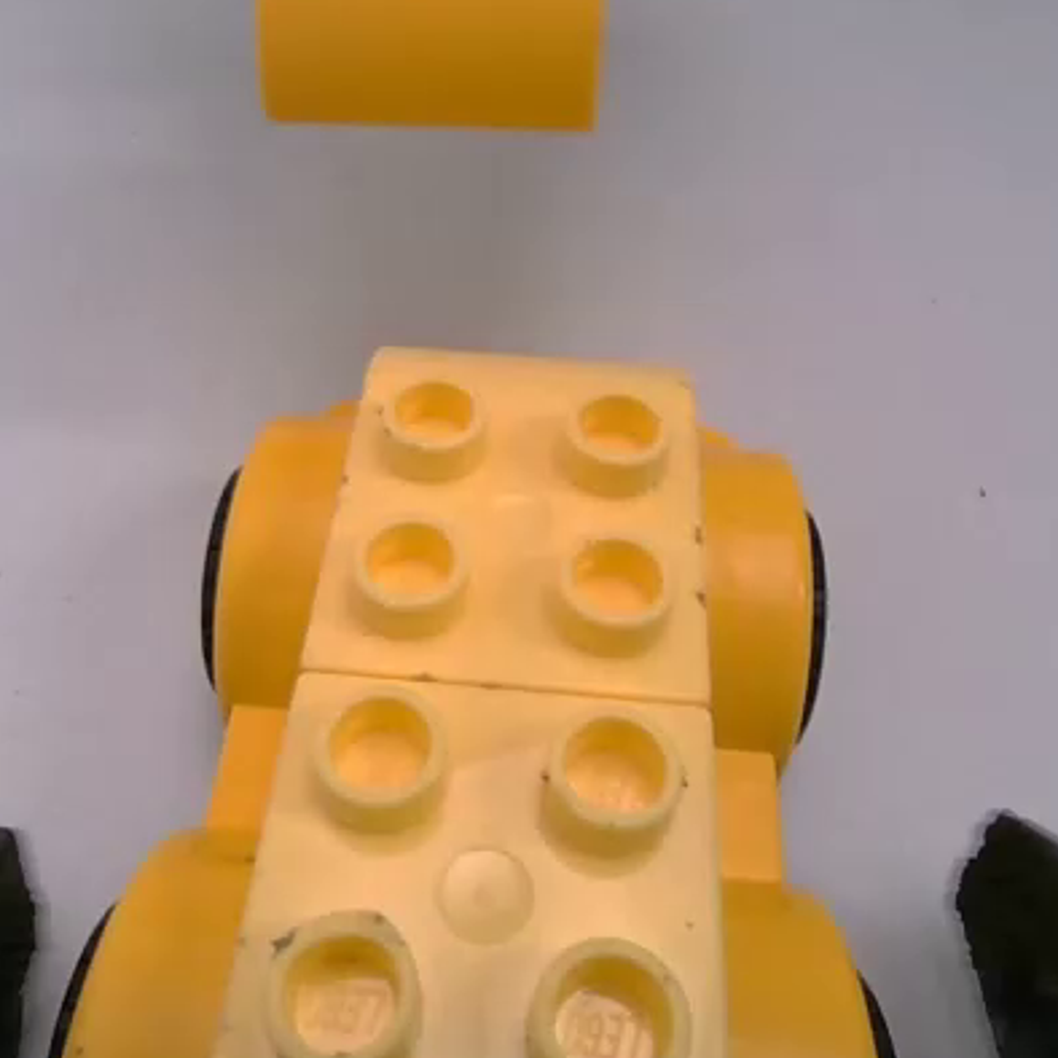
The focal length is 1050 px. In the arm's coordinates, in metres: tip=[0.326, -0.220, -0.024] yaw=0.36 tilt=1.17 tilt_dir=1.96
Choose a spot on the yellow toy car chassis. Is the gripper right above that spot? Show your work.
Yellow toy car chassis: at (761, 1008)
Where the gripper would land: (476, 887)
Error right in the picture ≈ 0.021 m
Error up in the picture ≈ -0.015 m
Picture right, in the arm's axes = (cos(yaw), sin(yaw)) = (cos(0.36), sin(0.36)) = (0.936, 0.352)
Picture up, in the arm's axes = (-sin(yaw), cos(yaw)) = (-0.352, 0.936)
Move = error right · picture right + error up · picture up = 0.021 · (0.936, 0.352) + (-0.015) · (-0.352, 0.936) = (0.025, -0.007) m
New position = tip + move = (0.326, -0.220) + (0.025, -0.007) = (0.351, -0.227) m
Length of the move = √(0.025² + (-0.007)²) = 0.026 m
Lined up (within 0.02 m)? 0.026 ≥ 0.02, so no
